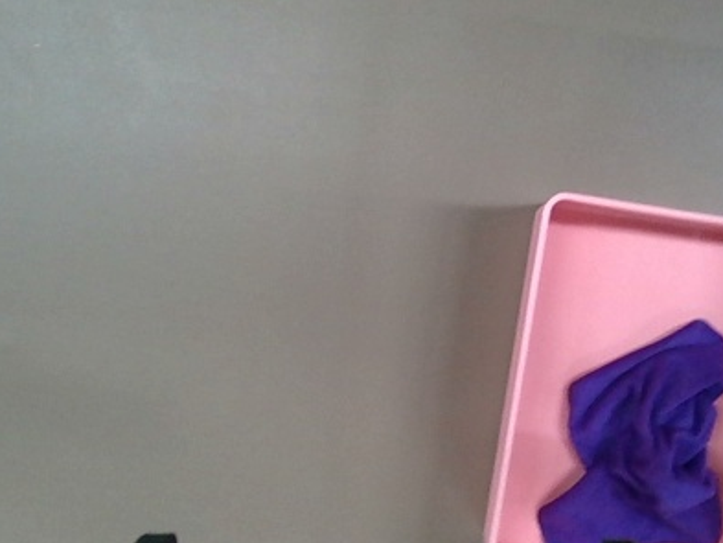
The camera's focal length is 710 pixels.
[request] Report the depth value at the spot at pixel (x=641, y=231).
[reply] 57.0 centimeters.
[request] Give the depth of the spot at pixel (x=265, y=102) relative to the camera.
[reply] 58.9 centimeters.
[request] How far back from the lens is the spot at pixel (x=455, y=319)?
[reply] 59.6 centimeters.
[request] Does the gap between the lens and the spot at pixel (x=655, y=295) exceed 20 centimeters? True or false?
[reply] True.
[request] camera to the spot at pixel (x=10, y=262) distance pls
[reply] 62.6 centimeters.
[request] Give me the depth of the spot at pixel (x=56, y=186).
[reply] 61.4 centimeters.
